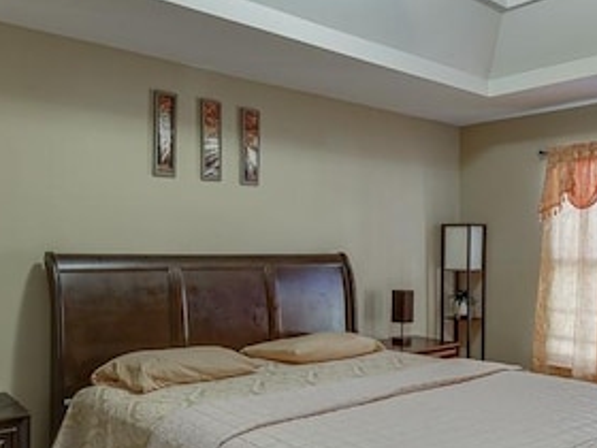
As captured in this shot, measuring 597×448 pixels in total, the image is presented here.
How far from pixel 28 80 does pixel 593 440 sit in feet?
9.78

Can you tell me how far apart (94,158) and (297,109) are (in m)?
1.54

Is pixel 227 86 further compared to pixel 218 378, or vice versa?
pixel 227 86

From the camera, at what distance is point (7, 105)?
315 cm

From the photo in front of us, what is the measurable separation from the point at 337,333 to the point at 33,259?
1.84m

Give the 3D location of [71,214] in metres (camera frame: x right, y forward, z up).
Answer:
(-1.21, 3.35, 0.05)

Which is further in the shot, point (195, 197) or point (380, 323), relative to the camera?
point (380, 323)

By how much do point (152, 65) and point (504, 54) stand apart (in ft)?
7.65

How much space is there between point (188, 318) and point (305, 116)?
1.72 meters

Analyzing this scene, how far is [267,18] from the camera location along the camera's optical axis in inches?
128

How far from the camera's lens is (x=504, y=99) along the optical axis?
465cm

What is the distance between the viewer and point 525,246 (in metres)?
5.10

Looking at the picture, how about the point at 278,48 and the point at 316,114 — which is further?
the point at 316,114

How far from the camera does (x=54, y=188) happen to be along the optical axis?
3.29 metres

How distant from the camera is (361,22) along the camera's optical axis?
12.0 ft

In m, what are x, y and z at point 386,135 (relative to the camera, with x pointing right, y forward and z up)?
(0.69, 5.06, 0.69)

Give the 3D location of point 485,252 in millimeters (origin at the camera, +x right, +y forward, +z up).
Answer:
(1551, 5359, -249)

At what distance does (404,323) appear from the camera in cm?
461

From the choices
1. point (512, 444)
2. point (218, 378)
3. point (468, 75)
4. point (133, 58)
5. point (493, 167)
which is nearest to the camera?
point (512, 444)

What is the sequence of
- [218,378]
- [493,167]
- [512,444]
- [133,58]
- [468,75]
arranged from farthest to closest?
1. [493,167]
2. [468,75]
3. [133,58]
4. [218,378]
5. [512,444]

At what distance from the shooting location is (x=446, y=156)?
18.2 feet

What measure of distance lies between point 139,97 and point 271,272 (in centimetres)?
132

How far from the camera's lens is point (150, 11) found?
9.85 feet
